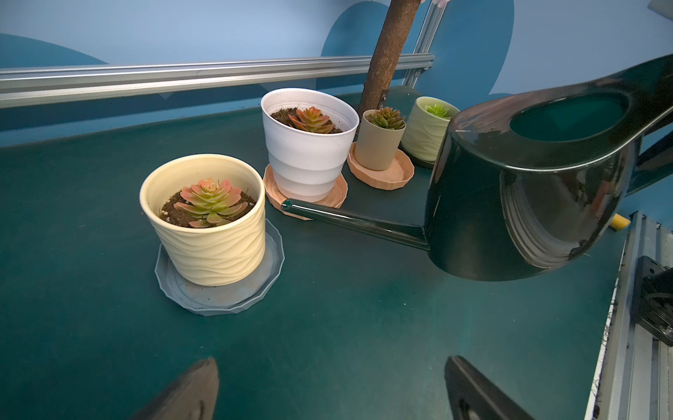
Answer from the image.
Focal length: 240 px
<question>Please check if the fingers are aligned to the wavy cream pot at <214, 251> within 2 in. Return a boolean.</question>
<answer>false</answer>
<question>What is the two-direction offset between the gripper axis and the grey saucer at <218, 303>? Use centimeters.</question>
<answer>It's 12.0 cm left and 9.5 cm down in the gripper's frame.</answer>
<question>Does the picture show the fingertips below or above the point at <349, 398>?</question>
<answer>The fingertips appear above the point at <349, 398> in the picture.</answer>
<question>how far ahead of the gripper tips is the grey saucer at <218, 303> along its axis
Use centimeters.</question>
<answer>12.4 cm forward.</answer>
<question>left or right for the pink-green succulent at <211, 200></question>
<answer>I'm going with left.</answer>
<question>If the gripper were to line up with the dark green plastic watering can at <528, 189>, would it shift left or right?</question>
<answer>I'm going with right.</answer>
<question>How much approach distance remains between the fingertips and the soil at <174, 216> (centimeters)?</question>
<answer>Around 14.2 cm forward.</answer>
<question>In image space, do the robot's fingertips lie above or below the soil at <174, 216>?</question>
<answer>In the photo, the robot's fingertips are below the soil at <174, 216>.</answer>
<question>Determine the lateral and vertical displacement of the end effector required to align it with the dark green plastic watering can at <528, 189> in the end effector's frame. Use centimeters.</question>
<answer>Move 12.9 cm right and 3.7 cm up.</answer>
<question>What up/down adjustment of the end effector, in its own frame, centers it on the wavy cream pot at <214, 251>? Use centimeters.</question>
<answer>The gripper should go 3.0 cm down.</answer>
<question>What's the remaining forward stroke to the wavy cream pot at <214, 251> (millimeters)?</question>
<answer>118 mm.</answer>
